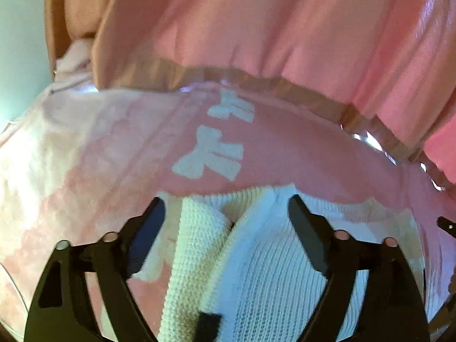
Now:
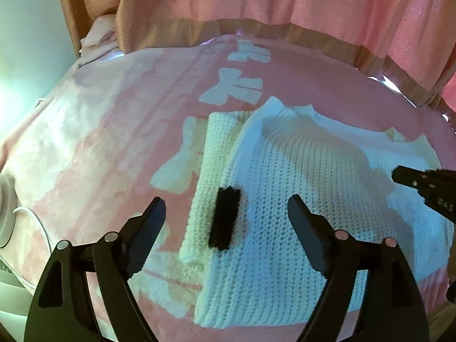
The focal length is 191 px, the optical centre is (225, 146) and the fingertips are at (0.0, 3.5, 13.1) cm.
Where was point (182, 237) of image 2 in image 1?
[157, 329]
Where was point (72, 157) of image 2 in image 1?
[37, 216]
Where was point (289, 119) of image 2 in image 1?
[274, 214]
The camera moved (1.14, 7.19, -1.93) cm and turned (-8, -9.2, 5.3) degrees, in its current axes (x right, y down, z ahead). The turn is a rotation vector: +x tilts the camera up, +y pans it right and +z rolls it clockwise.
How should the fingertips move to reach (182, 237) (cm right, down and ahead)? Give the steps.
In image 1: (157, 329)
Lens distortion: too large to triangulate
Depth by eye ≈ 16.7 cm
Right of the camera ≈ -4.2 cm
Down from the camera ≈ 8.9 cm
From the fingertips = (right, down, depth) − fingertips = (-4.2, 8.9, 16.7) − (0.0, 3.5, 13.1) = (-4.2, 5.4, 3.6) cm
Is that point where the fingertips would close? no
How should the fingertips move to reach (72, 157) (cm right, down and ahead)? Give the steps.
In image 1: (37, 216)
Lens distortion: too large to triangulate
Depth by eye ≈ 20.6 cm
Right of the camera ≈ -21.7 cm
Down from the camera ≈ 1.6 cm
From the fingertips = (right, down, depth) − fingertips = (-21.7, 1.6, 20.6) − (0.0, 3.5, 13.1) = (-21.7, -1.9, 7.5) cm
Is that point where the fingertips would close? no
